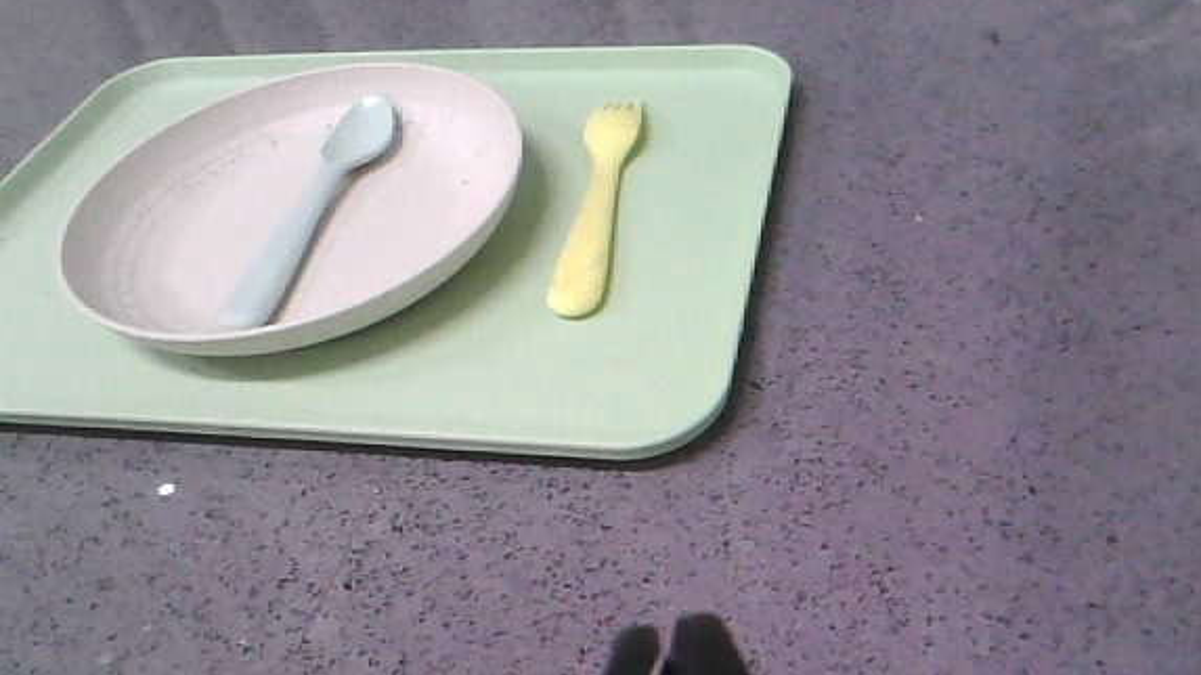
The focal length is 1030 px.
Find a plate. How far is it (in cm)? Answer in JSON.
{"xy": [164, 233], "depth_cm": 46.8}
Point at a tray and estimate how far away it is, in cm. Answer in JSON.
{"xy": [472, 369], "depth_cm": 38.6}
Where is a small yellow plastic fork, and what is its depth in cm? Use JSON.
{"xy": [579, 279], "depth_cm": 40.8}
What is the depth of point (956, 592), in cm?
29.7
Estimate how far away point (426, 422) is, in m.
0.370
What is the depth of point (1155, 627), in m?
0.282
